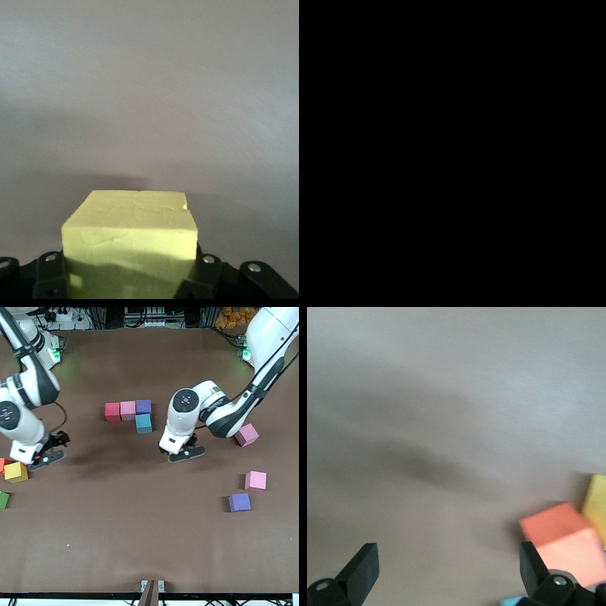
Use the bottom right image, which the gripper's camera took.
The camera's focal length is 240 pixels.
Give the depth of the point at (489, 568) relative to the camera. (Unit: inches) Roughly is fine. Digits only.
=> 12
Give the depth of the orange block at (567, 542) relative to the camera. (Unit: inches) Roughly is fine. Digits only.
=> 9
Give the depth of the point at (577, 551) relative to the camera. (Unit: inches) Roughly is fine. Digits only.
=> 9
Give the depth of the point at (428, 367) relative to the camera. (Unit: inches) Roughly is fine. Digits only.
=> 10
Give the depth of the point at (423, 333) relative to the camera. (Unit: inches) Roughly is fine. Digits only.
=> 9
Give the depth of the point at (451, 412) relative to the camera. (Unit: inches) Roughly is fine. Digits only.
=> 10
